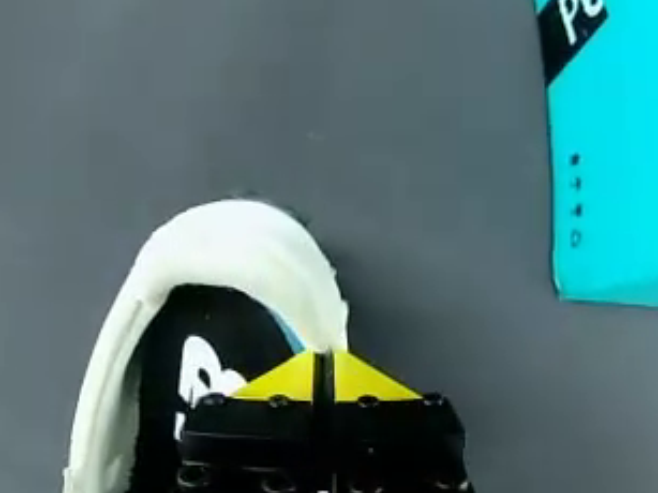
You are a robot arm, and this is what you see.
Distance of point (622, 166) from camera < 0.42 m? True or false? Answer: True
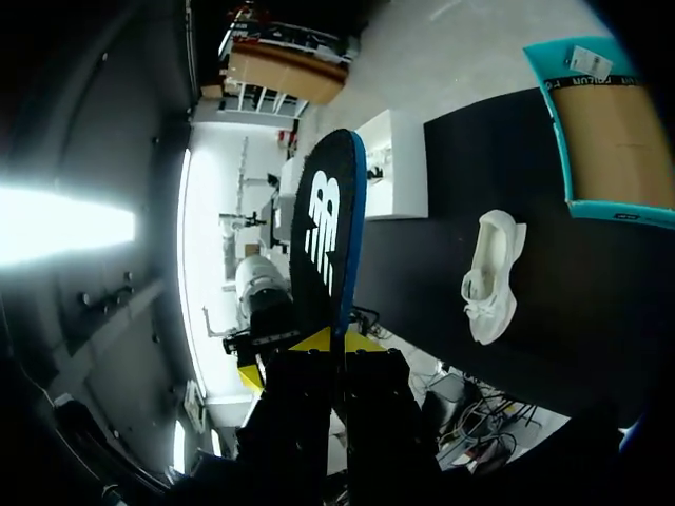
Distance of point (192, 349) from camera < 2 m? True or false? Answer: False
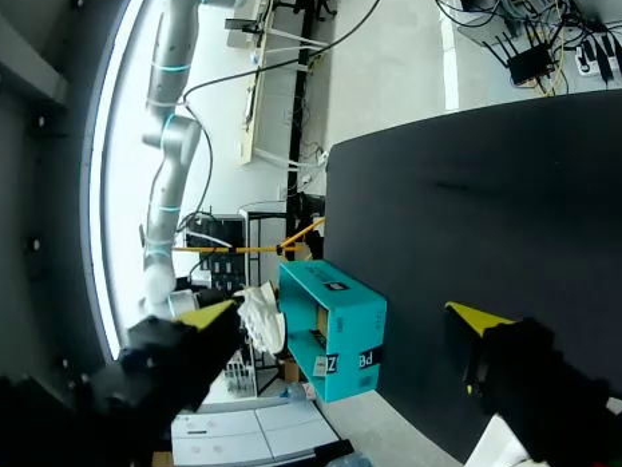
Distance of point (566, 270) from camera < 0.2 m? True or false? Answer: False
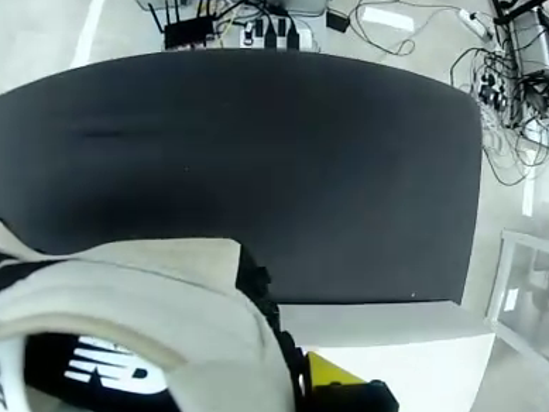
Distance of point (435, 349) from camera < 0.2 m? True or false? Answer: False
